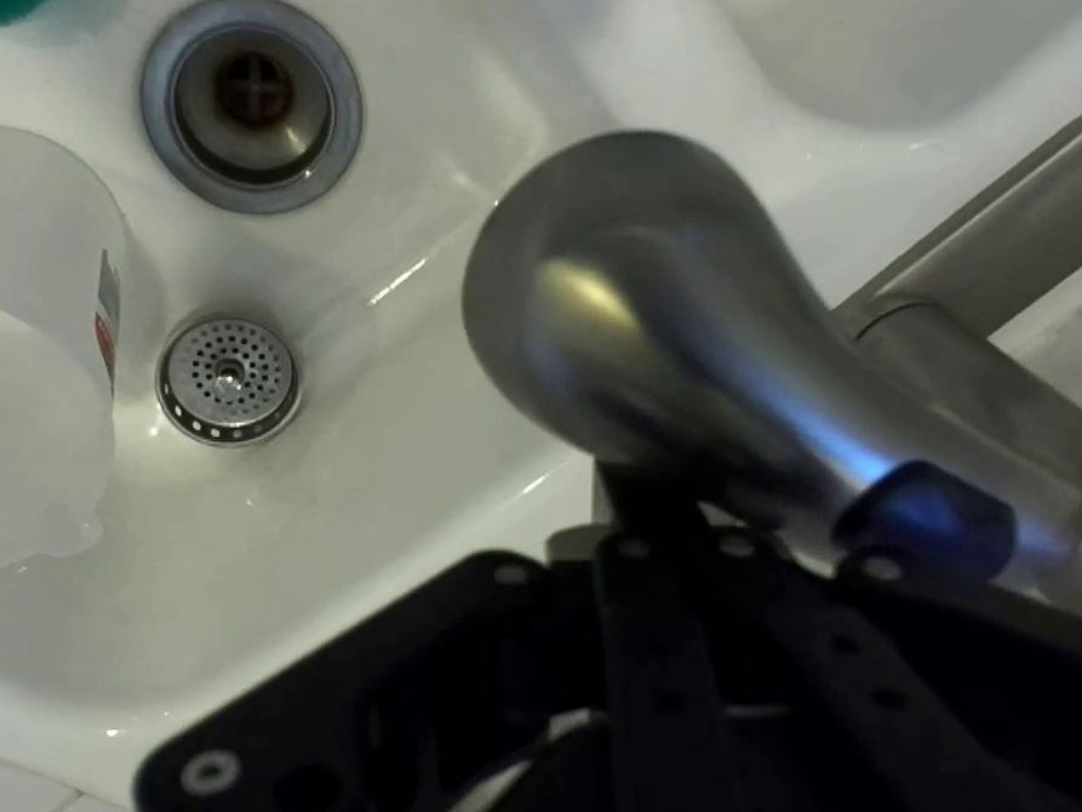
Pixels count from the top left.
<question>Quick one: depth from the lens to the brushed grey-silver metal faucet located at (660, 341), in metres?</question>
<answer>0.141 m</answer>
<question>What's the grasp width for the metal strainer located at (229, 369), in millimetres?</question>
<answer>80 mm</answer>
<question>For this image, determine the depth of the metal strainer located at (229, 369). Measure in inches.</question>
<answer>20.8 in</answer>
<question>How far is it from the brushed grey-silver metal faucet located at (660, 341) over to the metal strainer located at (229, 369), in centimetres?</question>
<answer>42.6 cm</answer>
